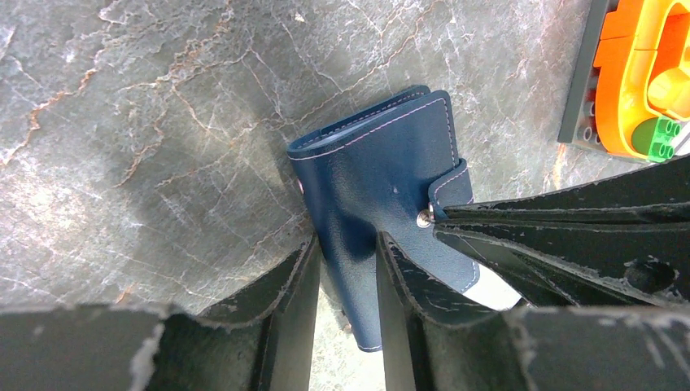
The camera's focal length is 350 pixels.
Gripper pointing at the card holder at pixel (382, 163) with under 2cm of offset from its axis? no
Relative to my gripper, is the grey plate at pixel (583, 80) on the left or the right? Easy: right.
